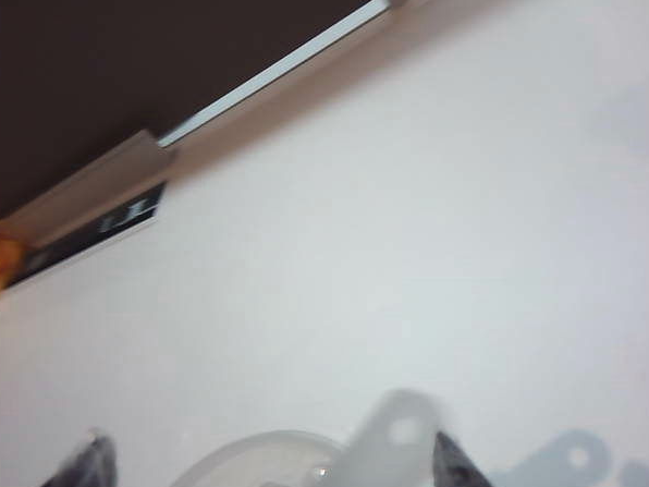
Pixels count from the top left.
Distance from camera to point (86, 184) minus distance to point (334, 427): what is it, in meters?
0.406
For point (579, 479) and point (1, 311), which is farther from the camera?
point (1, 311)
Has point (504, 448) got more than 0.5 m of space between it and the camera? Return a boolean.
False
In this picture, how far from the camera is point (563, 471), in meters?
0.200
